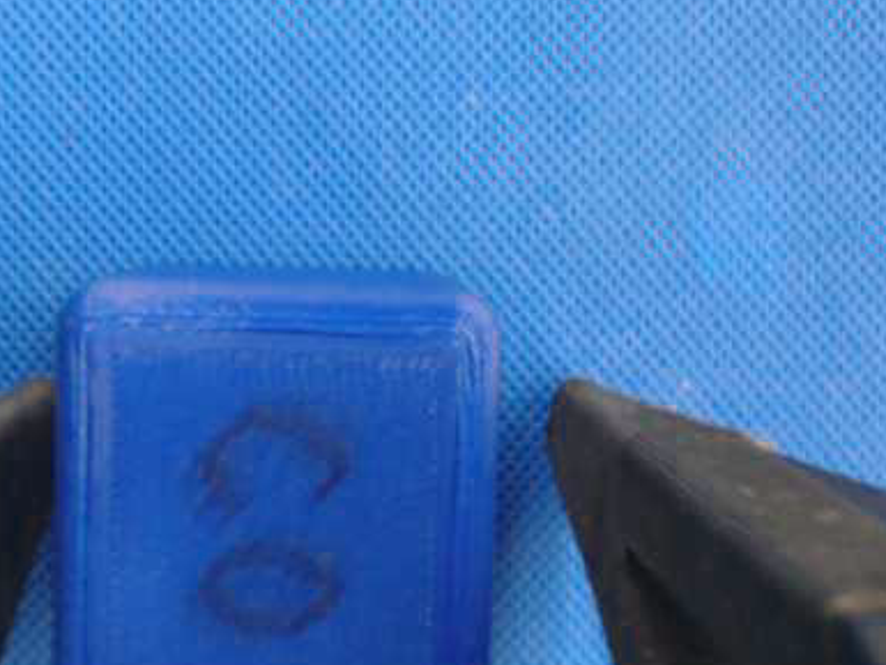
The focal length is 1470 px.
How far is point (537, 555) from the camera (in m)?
0.173
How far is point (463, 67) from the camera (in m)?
0.167
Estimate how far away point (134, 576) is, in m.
0.135
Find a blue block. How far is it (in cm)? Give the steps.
Position in the image: (275, 438)
Edges: (57, 498), (492, 506)
Size in pixels = √((492 - 57)² + (506 - 498)²) = 435 px
Actual size ≈ 4.0 cm
Distance from the camera = focal length × actual size / size in pixels = 1470 × 4.0 / 435 = 13.5 cm
